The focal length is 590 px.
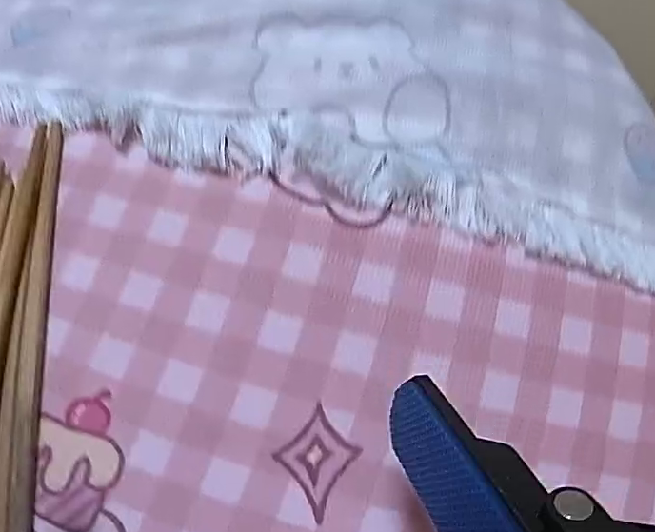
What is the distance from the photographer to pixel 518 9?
24.3 centimetres

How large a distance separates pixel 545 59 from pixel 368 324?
5.53 inches

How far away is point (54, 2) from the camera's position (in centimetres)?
24.3

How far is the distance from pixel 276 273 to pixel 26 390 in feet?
0.295

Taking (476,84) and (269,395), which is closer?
(269,395)

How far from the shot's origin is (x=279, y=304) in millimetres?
188

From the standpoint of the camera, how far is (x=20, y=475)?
157 mm

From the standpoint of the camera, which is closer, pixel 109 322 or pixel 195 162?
pixel 109 322

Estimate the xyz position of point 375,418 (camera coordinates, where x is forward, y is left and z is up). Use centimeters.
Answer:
(17.4, -1.6, -4.5)

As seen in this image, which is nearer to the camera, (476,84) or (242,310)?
(242,310)

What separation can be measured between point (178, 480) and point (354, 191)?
4.29 inches

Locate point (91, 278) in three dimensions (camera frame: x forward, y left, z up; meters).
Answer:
(0.188, 0.079, -0.005)

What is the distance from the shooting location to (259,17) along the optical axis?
0.235 m

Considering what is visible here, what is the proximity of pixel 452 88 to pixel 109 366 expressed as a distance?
0.531 ft

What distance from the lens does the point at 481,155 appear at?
0.209 m

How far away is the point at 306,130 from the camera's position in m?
0.200

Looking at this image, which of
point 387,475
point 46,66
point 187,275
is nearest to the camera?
point 387,475

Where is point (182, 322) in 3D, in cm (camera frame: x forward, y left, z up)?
(18.4, 4.6, -1.8)

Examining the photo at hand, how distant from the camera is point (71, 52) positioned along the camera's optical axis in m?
0.225

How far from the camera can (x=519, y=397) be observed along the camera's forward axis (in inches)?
6.99

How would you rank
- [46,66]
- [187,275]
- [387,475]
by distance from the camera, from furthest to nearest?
[46,66]
[187,275]
[387,475]

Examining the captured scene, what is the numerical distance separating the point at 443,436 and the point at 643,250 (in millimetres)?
138

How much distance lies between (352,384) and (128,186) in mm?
106
